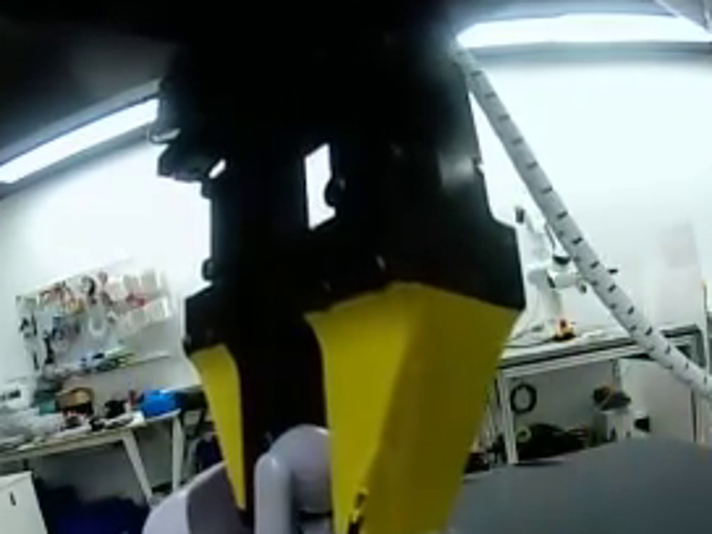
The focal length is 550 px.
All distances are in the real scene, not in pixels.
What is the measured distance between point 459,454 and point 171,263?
3350mm

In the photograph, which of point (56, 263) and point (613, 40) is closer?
point (613, 40)

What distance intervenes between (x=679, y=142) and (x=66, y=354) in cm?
410.9

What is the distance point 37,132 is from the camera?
2.95 meters

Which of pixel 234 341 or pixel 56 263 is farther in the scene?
pixel 56 263

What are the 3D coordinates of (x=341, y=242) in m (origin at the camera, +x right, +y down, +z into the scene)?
(-0.002, -0.003, 0.074)

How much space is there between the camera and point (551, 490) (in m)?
0.53

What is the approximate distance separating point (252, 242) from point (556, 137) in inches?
130.22

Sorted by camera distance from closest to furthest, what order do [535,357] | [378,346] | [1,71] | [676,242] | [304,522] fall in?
[378,346], [304,522], [535,357], [676,242], [1,71]

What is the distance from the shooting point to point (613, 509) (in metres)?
0.44

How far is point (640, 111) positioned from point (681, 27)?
2.139 feet

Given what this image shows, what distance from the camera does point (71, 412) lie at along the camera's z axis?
2.93m

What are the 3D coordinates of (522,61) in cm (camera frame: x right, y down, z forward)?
(101.9, -132.2, 317.9)

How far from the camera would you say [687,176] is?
9.777ft

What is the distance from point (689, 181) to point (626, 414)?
1.50 metres

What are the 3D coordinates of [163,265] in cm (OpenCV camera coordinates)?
(-115.7, -4.1, 323.1)

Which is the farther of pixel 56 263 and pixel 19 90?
pixel 56 263

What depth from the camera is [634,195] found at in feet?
9.82

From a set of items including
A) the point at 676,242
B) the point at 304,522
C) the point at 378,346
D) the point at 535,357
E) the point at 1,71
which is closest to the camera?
the point at 378,346

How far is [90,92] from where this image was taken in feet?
9.77

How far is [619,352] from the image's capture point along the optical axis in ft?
6.95

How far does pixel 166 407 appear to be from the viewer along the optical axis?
2.61 m
